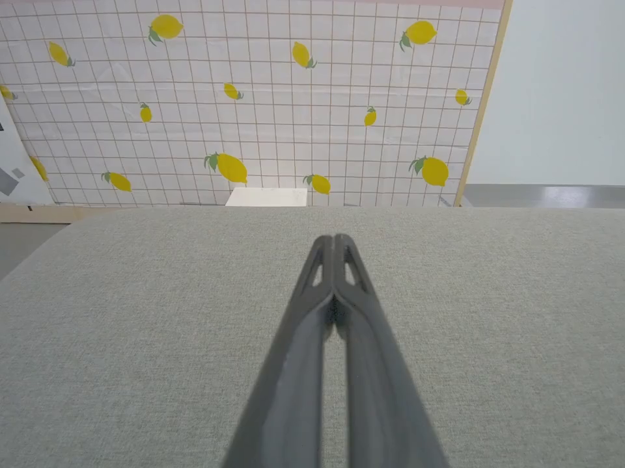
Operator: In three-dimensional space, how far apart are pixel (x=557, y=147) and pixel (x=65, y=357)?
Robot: 138.1 centimeters
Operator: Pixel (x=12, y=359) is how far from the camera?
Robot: 25.1 centimeters
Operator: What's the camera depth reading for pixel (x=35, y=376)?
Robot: 23.8 centimeters
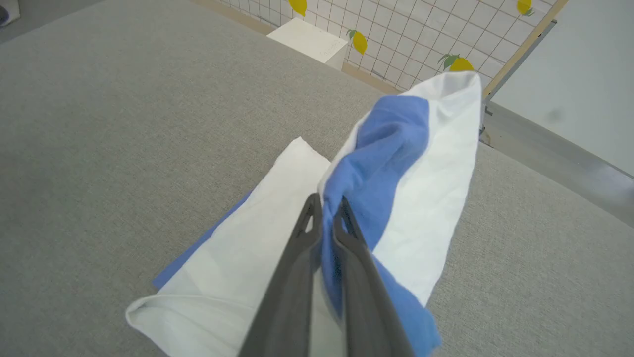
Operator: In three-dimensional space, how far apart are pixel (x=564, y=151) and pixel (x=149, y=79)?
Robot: 127.3 centimeters
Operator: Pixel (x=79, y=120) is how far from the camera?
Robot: 25.9 centimeters
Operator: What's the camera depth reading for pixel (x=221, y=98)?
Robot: 30.1 centimeters
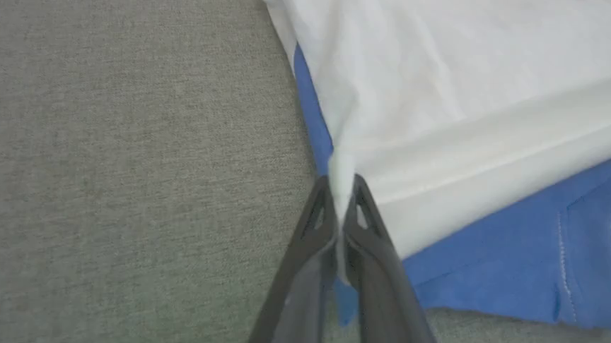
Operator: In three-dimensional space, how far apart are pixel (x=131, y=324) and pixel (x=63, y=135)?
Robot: 8.8 centimeters
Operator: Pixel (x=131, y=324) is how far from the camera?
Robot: 12.8 centimeters
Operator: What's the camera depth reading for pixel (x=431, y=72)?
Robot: 17.4 centimeters
